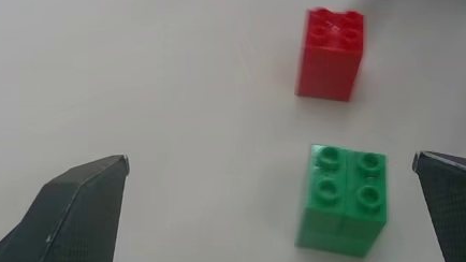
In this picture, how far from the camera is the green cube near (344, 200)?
Seen from the camera, the green cube near (344, 200) lies at a depth of 6.6 inches.

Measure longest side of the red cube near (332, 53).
A ruler laid along the red cube near (332, 53) would read about 1.9 inches.

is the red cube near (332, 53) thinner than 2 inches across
yes

